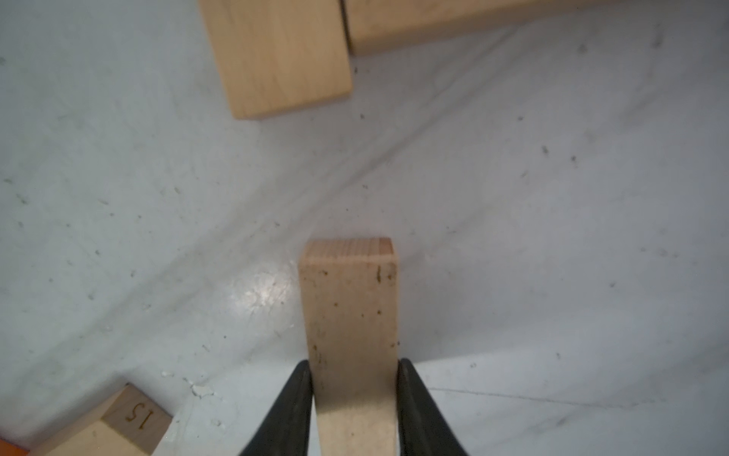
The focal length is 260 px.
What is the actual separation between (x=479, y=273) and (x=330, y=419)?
0.070m

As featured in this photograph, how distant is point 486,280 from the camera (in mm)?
89

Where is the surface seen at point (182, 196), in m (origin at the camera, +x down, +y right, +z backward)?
(-0.009, -0.055, -0.081)

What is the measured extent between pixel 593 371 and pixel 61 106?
200 millimetres

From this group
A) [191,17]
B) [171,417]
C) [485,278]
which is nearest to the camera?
[191,17]

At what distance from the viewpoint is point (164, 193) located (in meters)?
0.081

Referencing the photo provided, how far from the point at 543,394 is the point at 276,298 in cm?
11.4

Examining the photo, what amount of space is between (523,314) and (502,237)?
0.101 ft

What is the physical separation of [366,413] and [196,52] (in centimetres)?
11.5

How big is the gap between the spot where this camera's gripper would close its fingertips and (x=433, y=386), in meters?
0.035

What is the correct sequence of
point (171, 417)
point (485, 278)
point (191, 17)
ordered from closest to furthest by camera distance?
point (191, 17) → point (485, 278) → point (171, 417)

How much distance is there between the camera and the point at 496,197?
0.079 meters

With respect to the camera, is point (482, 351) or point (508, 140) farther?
point (482, 351)

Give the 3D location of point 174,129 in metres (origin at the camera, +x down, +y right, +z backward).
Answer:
(-0.027, -0.053, -0.075)

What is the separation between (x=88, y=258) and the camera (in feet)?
0.290

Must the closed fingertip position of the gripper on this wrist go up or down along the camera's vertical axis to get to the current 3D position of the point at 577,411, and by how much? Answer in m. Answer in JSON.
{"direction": "down", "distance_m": 0.021}

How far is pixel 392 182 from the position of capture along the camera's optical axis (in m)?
0.078

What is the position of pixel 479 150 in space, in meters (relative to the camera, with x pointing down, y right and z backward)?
(-0.021, 0.037, -0.075)

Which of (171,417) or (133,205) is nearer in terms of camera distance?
(133,205)

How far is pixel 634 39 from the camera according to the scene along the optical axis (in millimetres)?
66

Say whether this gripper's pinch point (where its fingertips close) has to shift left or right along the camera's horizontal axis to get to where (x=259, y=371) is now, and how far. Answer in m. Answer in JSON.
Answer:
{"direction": "left", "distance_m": 0.039}

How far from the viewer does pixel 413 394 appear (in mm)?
75

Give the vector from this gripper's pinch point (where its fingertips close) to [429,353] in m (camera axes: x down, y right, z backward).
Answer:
(-0.005, 0.029, -0.004)

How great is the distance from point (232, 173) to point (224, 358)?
7.0cm

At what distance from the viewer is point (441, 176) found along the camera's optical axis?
0.078m

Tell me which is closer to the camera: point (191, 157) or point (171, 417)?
point (191, 157)

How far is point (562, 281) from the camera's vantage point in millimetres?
88
